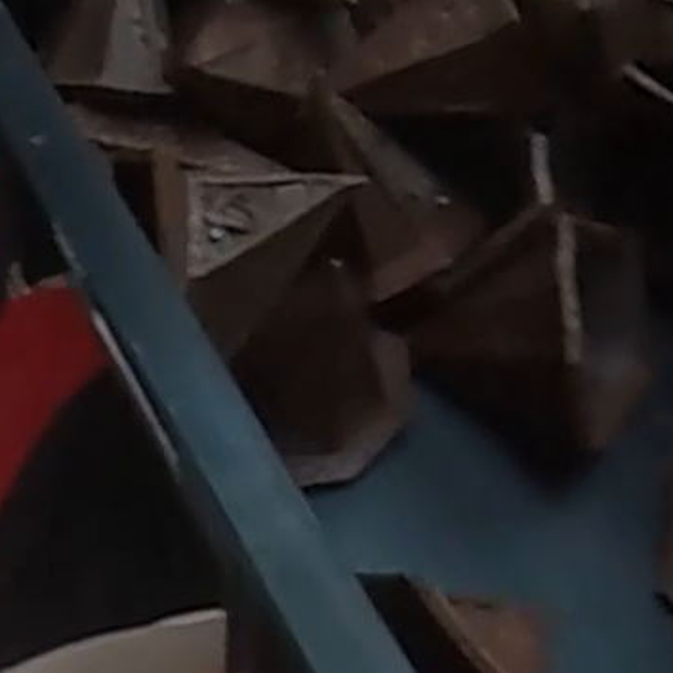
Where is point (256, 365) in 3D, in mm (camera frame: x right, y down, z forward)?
(-21, 8, 325)

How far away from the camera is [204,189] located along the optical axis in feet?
0.997

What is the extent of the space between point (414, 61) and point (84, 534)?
30.3 centimetres

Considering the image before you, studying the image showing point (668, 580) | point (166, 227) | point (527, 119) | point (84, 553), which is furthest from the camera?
point (84, 553)

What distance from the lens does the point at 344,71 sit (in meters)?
0.363

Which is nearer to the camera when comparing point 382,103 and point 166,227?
point 166,227

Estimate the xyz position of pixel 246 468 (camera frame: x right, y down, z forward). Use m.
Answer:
(-0.018, 0.026, 0.243)

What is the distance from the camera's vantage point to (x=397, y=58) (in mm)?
361

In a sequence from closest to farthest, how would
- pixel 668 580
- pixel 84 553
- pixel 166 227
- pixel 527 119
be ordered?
1. pixel 166 227
2. pixel 668 580
3. pixel 527 119
4. pixel 84 553

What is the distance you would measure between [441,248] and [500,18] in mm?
70

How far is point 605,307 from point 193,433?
0.163 meters

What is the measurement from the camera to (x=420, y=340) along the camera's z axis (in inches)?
14.45

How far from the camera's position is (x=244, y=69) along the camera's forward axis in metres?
0.353

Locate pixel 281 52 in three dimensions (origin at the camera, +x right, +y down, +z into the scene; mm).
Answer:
(-17, -85, 364)

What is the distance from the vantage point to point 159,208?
0.294m

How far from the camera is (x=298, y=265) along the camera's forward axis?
0.323m

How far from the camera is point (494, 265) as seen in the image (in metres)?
0.356

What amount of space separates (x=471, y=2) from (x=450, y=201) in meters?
0.059

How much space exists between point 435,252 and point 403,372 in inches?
1.48

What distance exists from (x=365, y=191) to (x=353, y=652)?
161mm

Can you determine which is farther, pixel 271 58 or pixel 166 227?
pixel 271 58

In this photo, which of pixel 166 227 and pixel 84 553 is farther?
pixel 84 553

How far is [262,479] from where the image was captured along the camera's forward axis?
0.241m
